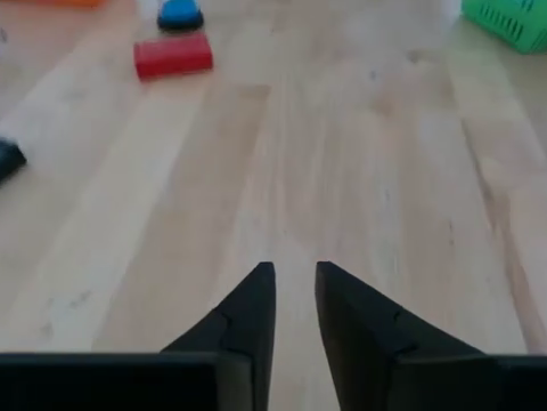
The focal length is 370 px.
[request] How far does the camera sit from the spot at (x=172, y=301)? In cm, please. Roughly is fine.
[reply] Depth: 17 centimetres.
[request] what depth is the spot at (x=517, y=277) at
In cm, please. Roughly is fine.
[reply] 18 centimetres, roughly.
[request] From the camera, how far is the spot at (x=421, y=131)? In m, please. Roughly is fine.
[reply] About 0.26 metres from the camera.
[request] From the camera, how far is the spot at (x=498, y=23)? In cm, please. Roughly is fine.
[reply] I'd say 34 centimetres.
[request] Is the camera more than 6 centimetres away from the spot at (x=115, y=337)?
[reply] yes
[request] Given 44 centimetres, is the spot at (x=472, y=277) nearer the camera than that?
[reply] yes
